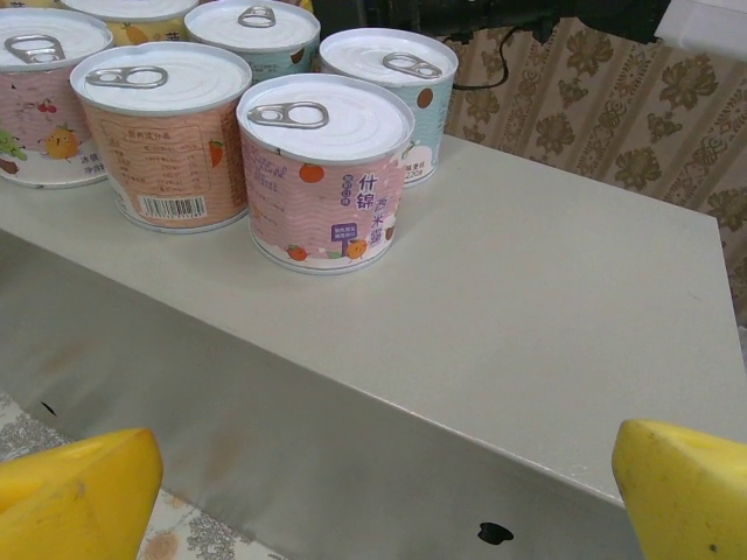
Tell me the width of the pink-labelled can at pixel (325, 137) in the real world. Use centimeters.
6.7 cm
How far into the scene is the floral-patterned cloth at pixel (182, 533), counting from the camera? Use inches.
17.2 in
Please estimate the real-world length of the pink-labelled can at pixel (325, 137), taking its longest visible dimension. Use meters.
0.096 m
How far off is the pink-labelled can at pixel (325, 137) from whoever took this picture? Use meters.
0.183 m
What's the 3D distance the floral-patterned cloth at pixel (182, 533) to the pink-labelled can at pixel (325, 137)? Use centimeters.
42.8 cm
